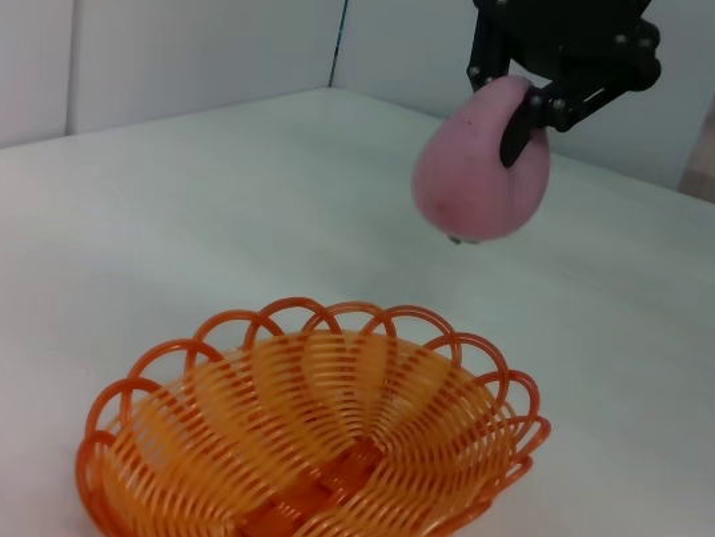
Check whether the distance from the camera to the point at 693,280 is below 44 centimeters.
no
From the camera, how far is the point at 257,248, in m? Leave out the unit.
0.456
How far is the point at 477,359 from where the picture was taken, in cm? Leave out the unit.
38.8
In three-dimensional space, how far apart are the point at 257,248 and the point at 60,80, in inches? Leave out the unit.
7.6
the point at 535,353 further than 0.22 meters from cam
yes
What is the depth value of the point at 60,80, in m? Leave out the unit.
0.532
